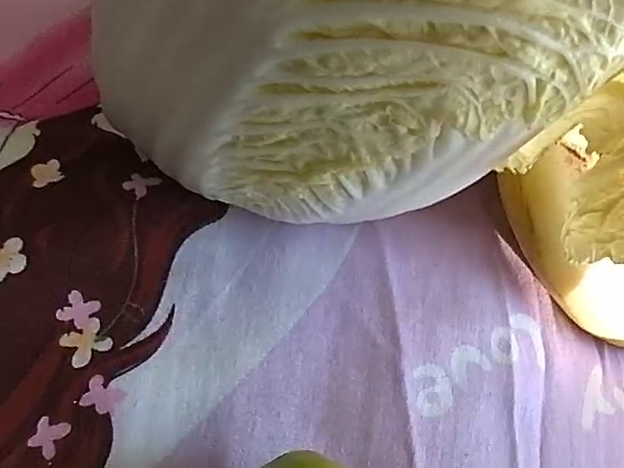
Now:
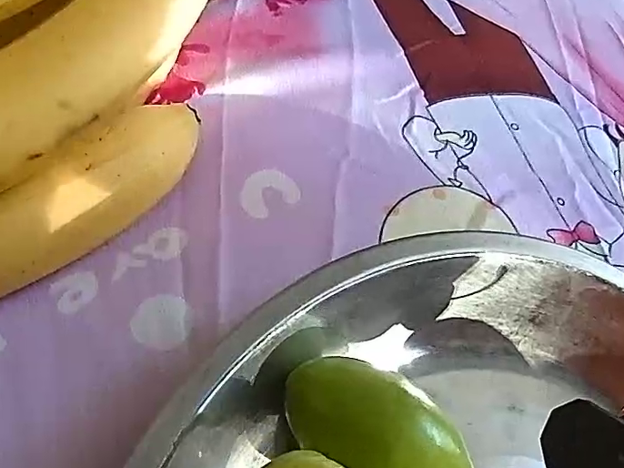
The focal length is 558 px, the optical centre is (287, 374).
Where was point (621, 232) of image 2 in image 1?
out of view
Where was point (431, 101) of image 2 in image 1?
out of view
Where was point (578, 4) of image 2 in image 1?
out of view
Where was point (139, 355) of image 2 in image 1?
out of view
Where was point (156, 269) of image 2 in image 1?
out of view
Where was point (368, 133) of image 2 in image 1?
out of view
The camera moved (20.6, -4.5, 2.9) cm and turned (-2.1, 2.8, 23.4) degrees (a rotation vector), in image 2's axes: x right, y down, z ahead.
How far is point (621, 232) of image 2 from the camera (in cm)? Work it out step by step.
In image 1: out of view, so can't triangulate
Estimated depth ~ 20.2 cm
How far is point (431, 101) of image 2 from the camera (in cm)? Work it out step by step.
In image 1: out of view, so can't triangulate
Estimated depth ~ 21.4 cm
